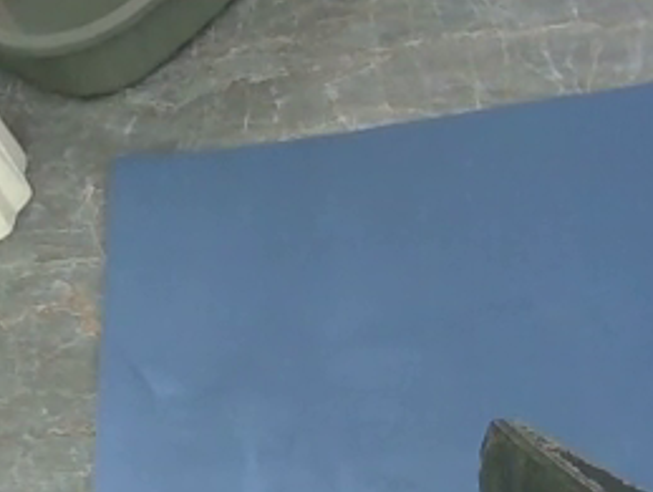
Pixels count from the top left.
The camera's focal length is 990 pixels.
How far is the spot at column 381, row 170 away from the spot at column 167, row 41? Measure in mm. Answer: 134 mm
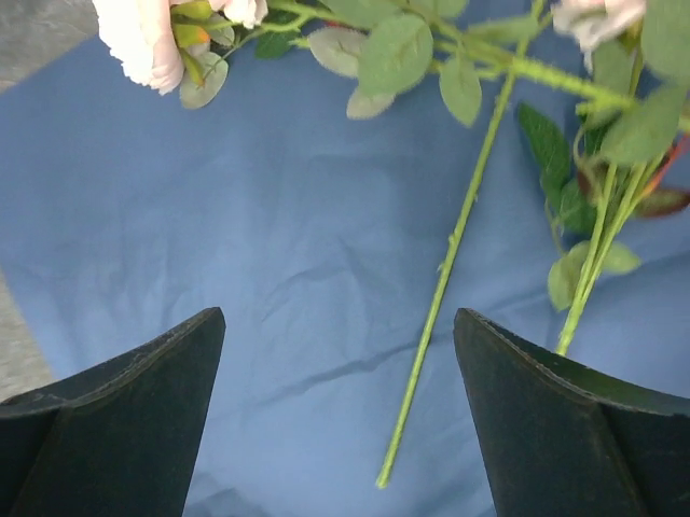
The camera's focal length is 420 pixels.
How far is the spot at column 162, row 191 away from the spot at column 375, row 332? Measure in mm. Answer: 174 mm
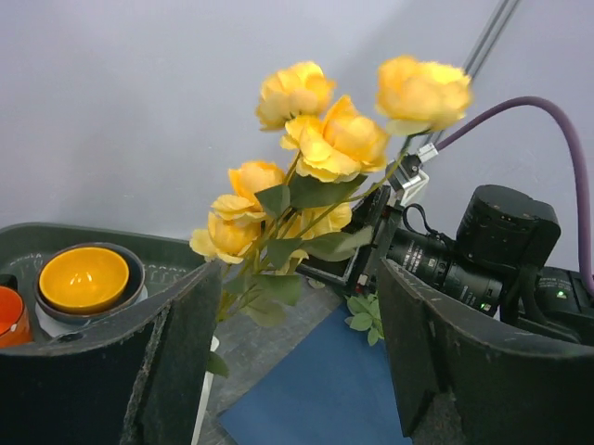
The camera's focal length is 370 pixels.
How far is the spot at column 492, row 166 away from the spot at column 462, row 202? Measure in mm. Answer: 115 mm
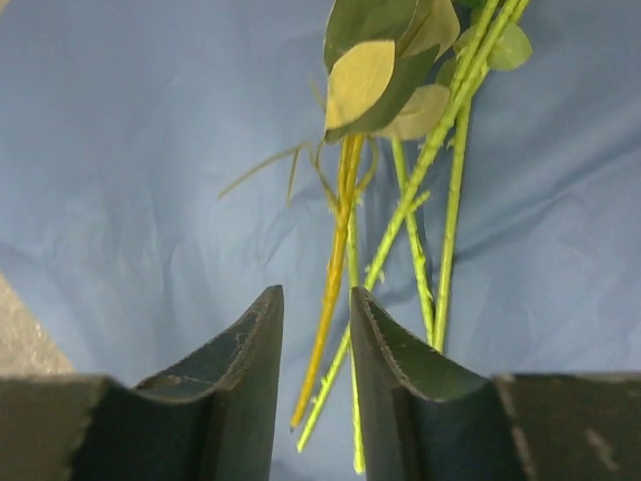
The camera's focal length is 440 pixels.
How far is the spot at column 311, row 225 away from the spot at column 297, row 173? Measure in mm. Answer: 29 mm
